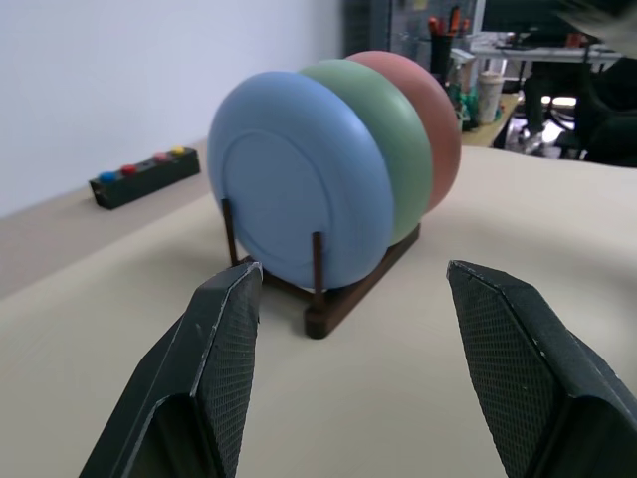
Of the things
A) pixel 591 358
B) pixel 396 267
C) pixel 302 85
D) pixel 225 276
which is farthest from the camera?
pixel 396 267

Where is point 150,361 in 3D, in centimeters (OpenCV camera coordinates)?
(-2.8, 2.0, 6.5)

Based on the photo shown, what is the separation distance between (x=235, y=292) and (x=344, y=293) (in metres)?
0.247

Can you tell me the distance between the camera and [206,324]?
0.068 m

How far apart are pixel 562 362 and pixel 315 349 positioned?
24.1cm

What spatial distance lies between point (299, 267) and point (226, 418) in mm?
246

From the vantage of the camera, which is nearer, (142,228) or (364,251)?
(364,251)

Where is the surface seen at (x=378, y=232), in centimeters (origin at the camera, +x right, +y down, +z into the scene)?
(4.3, -0.7, 27.6)

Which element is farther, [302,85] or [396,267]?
[396,267]

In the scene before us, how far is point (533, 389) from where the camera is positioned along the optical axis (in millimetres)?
63

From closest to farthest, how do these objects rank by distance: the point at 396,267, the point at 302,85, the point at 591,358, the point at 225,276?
the point at 591,358
the point at 225,276
the point at 302,85
the point at 396,267

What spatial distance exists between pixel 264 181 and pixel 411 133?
114mm

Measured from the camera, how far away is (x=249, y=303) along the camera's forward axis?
0.090 meters

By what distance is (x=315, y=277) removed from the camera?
0.301 m

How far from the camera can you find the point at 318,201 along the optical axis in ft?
0.888

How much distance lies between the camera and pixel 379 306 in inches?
12.94

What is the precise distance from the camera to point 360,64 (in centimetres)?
30.8

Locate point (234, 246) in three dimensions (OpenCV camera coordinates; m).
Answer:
(-0.074, 0.004, 0.352)

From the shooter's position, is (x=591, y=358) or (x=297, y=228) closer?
(x=591, y=358)

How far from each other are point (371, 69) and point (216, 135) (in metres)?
0.130

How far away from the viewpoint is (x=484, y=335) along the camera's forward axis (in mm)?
81

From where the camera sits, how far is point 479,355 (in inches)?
3.29

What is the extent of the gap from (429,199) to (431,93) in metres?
0.089
